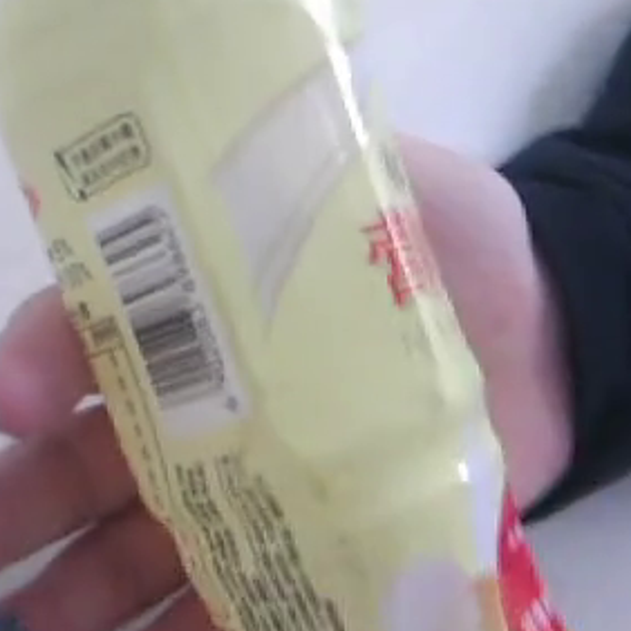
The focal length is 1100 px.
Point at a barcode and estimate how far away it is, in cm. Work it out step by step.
Location: (144, 253)
Edges: (129, 215), (200, 401)
Apparent size = sqrt((200 - 129)^2 + (401 - 215)^2) = 199 px
Physical size: about 2.3 cm
Distance from the camera = focal length * physical size / apparent size = 1100 * 2.3 / 199 = 12.7 cm
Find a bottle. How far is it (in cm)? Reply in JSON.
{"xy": [209, 168], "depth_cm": 12.1}
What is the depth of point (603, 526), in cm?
36.0
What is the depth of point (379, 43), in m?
0.386
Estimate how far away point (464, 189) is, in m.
0.230
